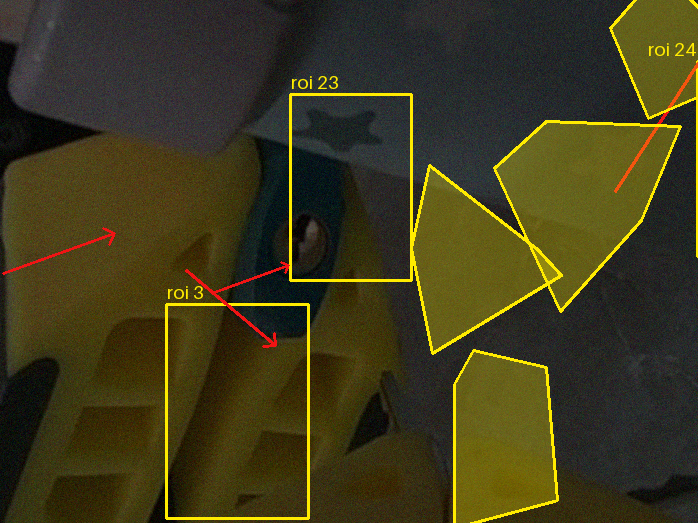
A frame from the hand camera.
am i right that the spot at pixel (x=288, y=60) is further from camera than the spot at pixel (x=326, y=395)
no
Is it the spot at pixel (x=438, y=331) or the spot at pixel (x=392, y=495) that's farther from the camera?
Seen from the camera, of the spot at pixel (x=438, y=331) and the spot at pixel (x=392, y=495) the further one is the spot at pixel (x=438, y=331).
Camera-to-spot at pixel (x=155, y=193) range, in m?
The depth of the spot at pixel (x=155, y=193) is 0.123 m.
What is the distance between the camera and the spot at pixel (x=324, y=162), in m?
The spot at pixel (x=324, y=162) sits 0.119 m from the camera.
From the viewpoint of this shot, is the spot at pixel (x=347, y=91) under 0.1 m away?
yes
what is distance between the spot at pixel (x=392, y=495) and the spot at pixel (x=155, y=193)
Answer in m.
A string stretched from the spot at pixel (x=392, y=495) to the spot at pixel (x=155, y=193) would measure 0.057 m.
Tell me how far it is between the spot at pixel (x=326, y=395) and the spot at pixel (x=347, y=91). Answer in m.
The segment joining the spot at pixel (x=326, y=395) and the spot at pixel (x=347, y=91) has a length of 0.077 m.
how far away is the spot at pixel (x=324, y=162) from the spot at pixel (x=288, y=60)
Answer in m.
The distance of the spot at pixel (x=288, y=60) from the spot at pixel (x=324, y=162) is about 0.050 m.
